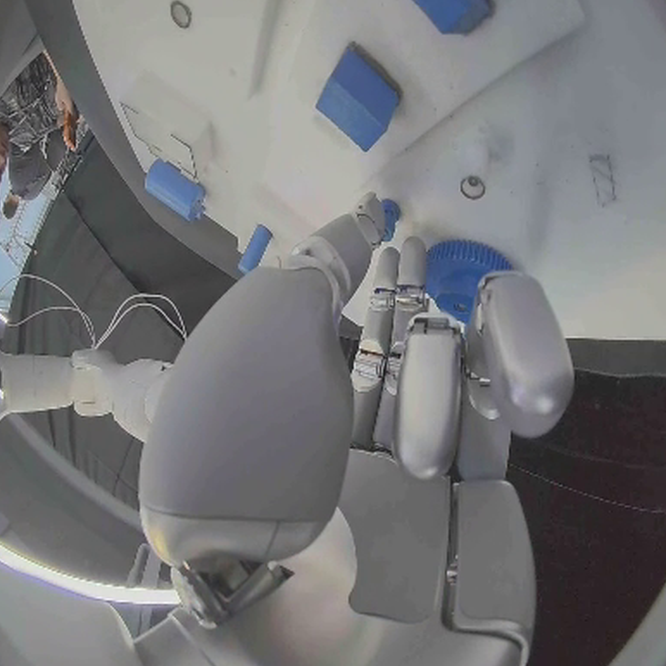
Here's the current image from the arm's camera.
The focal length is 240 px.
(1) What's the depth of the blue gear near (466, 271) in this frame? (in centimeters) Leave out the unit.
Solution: 11.9
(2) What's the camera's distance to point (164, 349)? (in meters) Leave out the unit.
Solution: 1.084
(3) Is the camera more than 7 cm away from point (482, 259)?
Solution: Yes
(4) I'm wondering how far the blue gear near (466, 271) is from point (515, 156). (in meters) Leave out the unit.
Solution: 0.063
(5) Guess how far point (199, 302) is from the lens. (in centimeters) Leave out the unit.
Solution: 99.1
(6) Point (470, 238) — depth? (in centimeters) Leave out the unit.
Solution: 11.3
